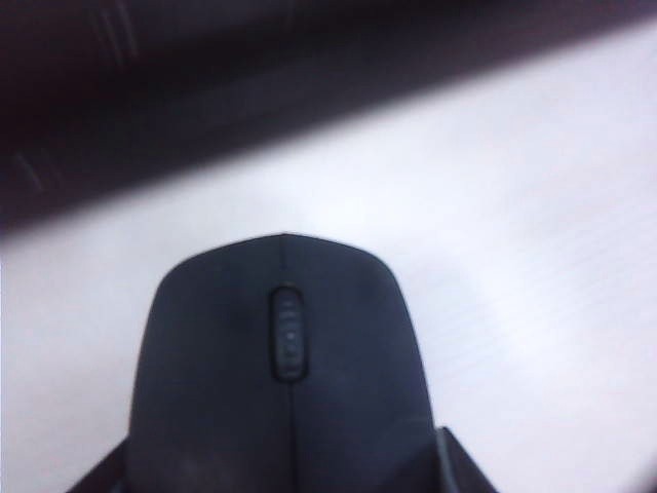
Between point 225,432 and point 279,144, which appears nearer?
point 225,432

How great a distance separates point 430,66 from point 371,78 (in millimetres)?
20

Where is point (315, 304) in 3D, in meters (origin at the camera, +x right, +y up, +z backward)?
(-0.004, -0.011, -0.090)

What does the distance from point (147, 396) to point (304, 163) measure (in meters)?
0.081

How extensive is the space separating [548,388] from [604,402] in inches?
0.77

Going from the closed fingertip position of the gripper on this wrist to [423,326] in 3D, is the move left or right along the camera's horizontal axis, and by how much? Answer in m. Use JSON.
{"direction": "right", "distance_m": 0.035}

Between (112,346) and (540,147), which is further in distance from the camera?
(540,147)

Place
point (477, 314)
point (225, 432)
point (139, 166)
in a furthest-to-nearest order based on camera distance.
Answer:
point (477, 314), point (139, 166), point (225, 432)

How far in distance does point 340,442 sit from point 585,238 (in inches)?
4.60

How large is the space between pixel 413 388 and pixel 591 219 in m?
0.102

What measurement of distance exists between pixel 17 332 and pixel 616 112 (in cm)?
19.7

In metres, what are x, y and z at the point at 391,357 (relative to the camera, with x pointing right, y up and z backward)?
(0.011, -0.022, -0.091)

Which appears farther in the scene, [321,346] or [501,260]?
[501,260]

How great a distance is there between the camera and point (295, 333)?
0.085 m

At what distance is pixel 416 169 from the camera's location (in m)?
0.147

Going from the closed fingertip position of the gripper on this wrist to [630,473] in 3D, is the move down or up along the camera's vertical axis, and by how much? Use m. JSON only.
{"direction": "down", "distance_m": 0.034}

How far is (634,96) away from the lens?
0.164m

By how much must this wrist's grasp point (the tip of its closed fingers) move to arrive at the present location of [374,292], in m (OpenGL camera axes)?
(0.017, 0.029, -0.003)

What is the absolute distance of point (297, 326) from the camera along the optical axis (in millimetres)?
86

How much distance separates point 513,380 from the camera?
0.144 metres

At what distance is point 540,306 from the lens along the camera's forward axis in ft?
0.487

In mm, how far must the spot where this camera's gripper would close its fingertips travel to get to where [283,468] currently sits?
22

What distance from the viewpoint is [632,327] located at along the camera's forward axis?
0.502 ft

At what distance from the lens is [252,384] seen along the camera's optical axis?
0.263ft

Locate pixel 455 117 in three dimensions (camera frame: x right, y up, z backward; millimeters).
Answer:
(38, 42, -151)

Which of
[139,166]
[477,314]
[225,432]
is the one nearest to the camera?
[225,432]

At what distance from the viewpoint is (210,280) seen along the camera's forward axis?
94mm
